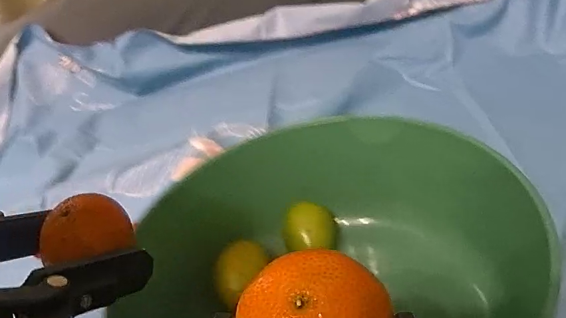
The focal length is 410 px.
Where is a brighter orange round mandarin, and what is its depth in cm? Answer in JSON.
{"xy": [315, 314], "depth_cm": 9.8}
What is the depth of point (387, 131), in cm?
23.8
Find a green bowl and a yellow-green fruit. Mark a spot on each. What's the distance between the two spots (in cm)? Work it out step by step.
Green bowl: pixel (429, 209), depth ≈ 24.1 cm
Yellow-green fruit: pixel (241, 260), depth ≈ 23.8 cm
Difference in the image plane ≈ 11.7 cm
Depth difference = 24.1 - 23.8 = 0.3 cm
Straight-line distance = √(difference in the image plane² + depth difference²) = √(11.7² + 0.3²) = 11.7 cm
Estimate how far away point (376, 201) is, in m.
0.260
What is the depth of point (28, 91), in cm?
52.6
